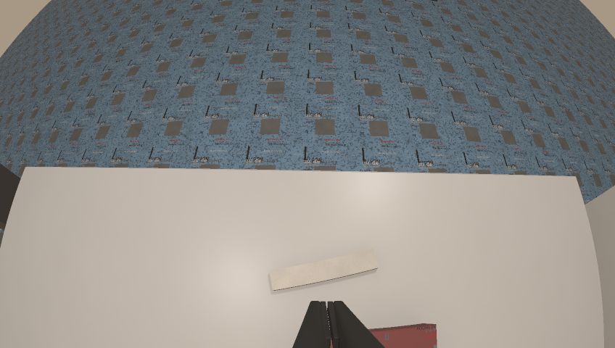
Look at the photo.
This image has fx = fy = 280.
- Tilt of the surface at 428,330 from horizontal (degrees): 2
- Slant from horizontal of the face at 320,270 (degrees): 0
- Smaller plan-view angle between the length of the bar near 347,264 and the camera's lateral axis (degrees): 11
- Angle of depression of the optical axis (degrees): 62
